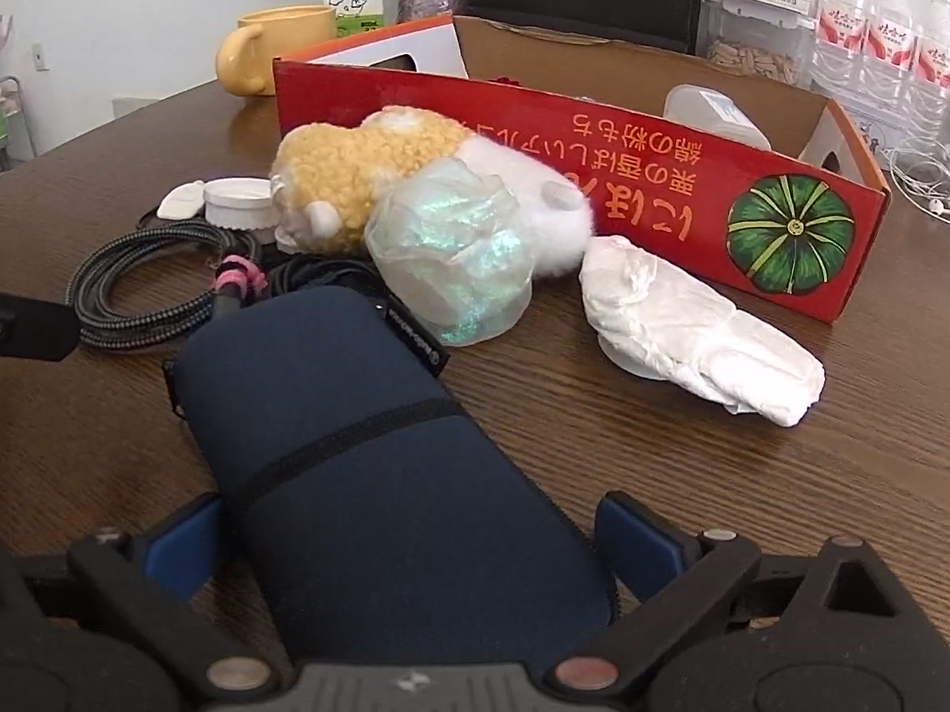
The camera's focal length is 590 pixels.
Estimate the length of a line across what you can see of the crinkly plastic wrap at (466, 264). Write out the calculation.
Physical size ≈ 6.4 cm
Opposite edges: (410, 177), (508, 329)
Size in pixels = √((508 - 410)² + (329 - 177)²) = 181 px
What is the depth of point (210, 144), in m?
0.401
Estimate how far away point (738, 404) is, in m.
0.178
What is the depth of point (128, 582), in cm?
7.2
